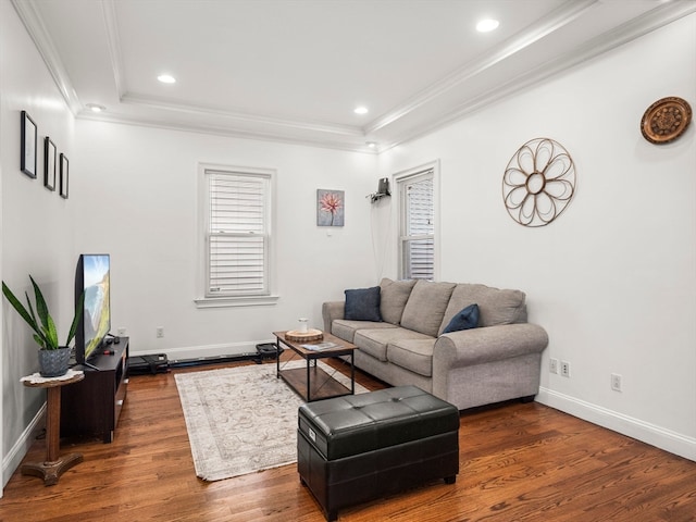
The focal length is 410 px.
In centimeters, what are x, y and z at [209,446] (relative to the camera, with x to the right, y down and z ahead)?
(-88, 118, 263)

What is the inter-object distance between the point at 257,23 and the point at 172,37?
70 cm

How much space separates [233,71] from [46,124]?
1514mm

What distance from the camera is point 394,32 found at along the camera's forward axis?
3043mm

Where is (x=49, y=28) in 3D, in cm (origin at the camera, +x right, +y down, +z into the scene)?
(-198, -154, 276)

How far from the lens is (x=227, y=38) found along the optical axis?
3117 mm

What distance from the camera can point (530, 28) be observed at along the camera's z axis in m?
2.95

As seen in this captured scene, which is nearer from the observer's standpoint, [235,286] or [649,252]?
[649,252]

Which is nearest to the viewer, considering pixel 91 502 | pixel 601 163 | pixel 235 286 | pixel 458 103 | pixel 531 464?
pixel 91 502

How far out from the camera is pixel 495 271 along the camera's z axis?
3.91m

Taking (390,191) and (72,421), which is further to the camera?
(390,191)

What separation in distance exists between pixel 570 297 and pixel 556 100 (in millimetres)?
1576

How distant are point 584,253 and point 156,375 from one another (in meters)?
4.08

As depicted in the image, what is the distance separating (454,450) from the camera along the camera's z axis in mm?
2186

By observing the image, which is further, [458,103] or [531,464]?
[458,103]

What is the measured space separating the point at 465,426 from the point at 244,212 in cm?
353

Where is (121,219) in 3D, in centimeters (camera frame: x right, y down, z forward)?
(-247, -46, 452)

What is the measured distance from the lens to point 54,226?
340 centimetres

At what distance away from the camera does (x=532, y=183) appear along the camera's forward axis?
3.52m

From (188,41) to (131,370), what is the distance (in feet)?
10.2

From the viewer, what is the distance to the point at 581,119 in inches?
123

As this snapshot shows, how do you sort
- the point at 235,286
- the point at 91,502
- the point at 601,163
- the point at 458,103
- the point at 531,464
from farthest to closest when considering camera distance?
1. the point at 235,286
2. the point at 458,103
3. the point at 601,163
4. the point at 531,464
5. the point at 91,502

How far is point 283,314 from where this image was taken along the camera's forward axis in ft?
17.3
